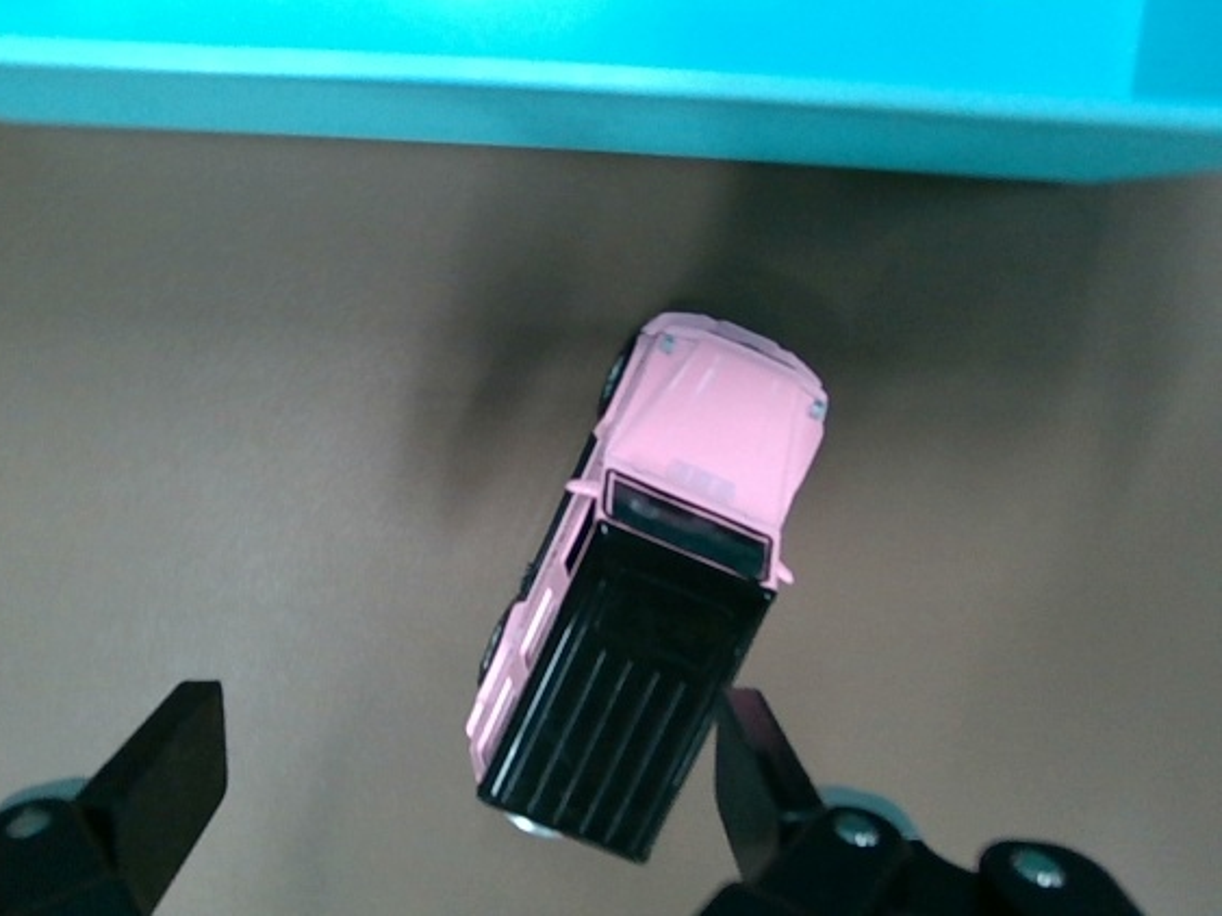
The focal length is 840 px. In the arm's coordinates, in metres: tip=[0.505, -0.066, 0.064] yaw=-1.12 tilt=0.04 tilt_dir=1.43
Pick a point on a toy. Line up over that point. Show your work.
Toy: at (654, 578)
Going straight down, the gripper lands at: (497, 605)
Error right in the picture ≈ 0.036 m
Error up in the picture ≈ 0.019 m
Picture right, in the arm's axes = (cos(yaw), sin(yaw)) = (cos(-1.12), sin(-1.12)) = (0.436, -0.900)
Picture up, in the arm's axes = (-sin(yaw), cos(yaw)) = (0.900, 0.436)
Move = error right × picture right + error up × picture up = 0.036 × (0.436, -0.900) + 0.019 × (0.900, 0.436) = (0.033, -0.024) m
Goal = tip + move = (0.505, -0.066) + (0.033, -0.024) = (0.538, -0.090) m
Distance to move = √(0.033² + (-0.024)²) = 0.041 m
Lined up before moving (within 0.02 m)? 0.041 ≥ 0.02, so no
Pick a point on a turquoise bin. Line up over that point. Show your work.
Turquoise bin: at (969, 24)
Going straight down, the gripper lands at: (497, 605)
Error right in the picture ≈ 0.122 m
Error up in the picture ≈ 0.148 m
Picture right, in the arm's axes = (cos(yaw), sin(yaw)) = (cos(-1.12), sin(-1.12)) = (0.436, -0.900)
Picture up, in the arm's axes = (-sin(yaw), cos(yaw)) = (0.900, 0.436)
Move = error right × picture right + error up × picture up = 0.122 × (0.436, -0.900) + 0.148 × (0.900, 0.436) = (0.186, -0.045) m
Goal = tip + move = (0.505, -0.066) + (0.186, -0.045) = (0.691, -0.111) m
Distance to move = √(0.186² + (-0.045)²) = 0.191 m
Lined up before moving (within 0.02 m)? 0.191 ≥ 0.02, so no
